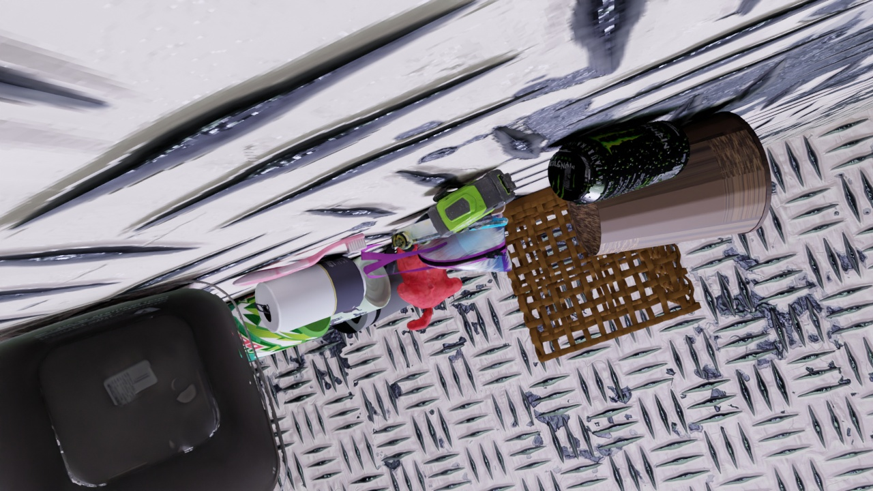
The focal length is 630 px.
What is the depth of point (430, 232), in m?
0.599
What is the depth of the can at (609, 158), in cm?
52.1
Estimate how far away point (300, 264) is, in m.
0.591
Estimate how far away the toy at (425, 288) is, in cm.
84.5
